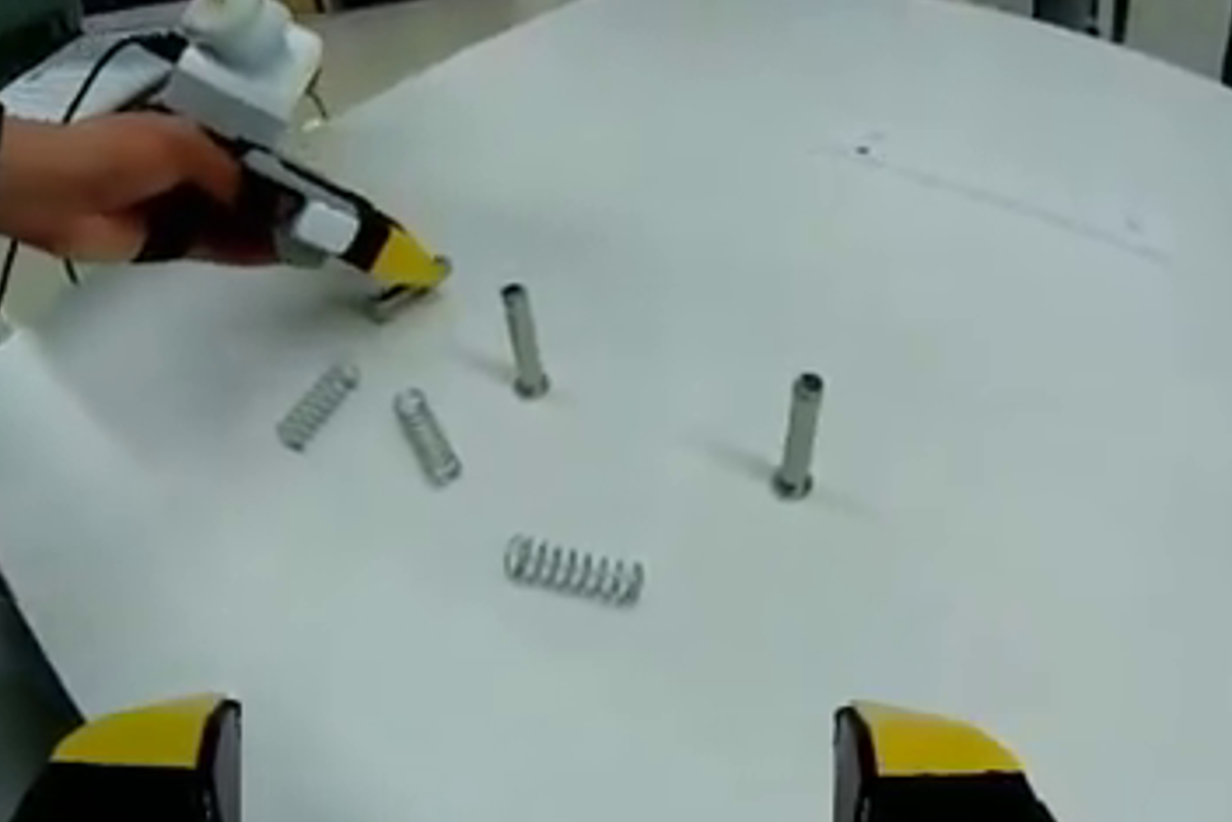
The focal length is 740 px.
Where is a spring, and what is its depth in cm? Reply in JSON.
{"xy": [551, 568], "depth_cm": 28.1}
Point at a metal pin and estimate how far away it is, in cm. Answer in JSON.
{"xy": [792, 480], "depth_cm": 28.5}
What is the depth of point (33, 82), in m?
0.588
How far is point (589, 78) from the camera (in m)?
0.668
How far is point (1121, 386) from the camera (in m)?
0.291
